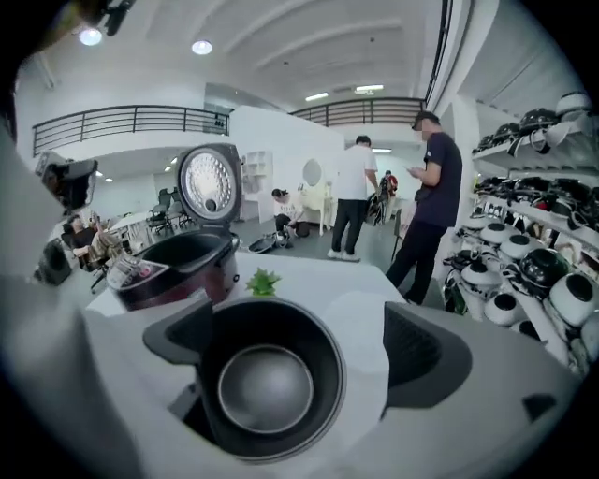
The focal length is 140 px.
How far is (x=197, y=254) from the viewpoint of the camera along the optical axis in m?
0.433

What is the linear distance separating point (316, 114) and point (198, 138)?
3.876m

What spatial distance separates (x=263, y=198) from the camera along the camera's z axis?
3558mm

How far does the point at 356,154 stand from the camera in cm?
153.0

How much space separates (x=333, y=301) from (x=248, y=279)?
1.018ft

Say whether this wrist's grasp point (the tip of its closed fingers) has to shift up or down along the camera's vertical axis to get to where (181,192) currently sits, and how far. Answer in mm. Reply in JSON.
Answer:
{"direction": "up", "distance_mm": 207}

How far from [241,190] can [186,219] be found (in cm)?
428.3

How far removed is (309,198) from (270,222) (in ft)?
4.523

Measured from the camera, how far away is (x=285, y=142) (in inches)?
120.69

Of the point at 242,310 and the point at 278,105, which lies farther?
the point at 278,105

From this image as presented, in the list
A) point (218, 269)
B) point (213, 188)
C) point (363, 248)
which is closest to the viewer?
point (218, 269)

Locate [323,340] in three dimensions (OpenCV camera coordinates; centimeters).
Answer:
(3.8, 15.7, 18.0)

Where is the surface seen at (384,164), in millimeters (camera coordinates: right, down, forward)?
(2905, -2392, 4033)

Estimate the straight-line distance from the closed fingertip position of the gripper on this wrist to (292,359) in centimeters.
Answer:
24.6

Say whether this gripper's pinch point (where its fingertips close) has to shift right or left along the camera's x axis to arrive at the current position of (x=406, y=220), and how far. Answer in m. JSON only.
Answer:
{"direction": "right", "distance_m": 1.288}

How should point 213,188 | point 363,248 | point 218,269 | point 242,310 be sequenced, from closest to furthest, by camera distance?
1. point 242,310
2. point 218,269
3. point 213,188
4. point 363,248

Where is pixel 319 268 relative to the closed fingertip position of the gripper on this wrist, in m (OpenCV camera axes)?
(0.096, 0.087, 0.461)

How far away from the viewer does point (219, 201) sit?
42.0 centimetres

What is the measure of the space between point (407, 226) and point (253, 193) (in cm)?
375.4

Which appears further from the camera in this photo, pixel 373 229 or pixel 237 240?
pixel 373 229

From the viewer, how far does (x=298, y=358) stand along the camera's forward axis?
0.776 ft

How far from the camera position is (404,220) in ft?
4.714

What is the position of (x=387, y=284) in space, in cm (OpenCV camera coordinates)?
(33.7, 18.8, 46.1)

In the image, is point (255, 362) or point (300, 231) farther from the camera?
point (300, 231)

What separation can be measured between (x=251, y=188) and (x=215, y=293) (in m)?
4.046

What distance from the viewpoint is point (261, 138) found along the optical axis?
3.365m

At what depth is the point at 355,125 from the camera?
3.262 meters
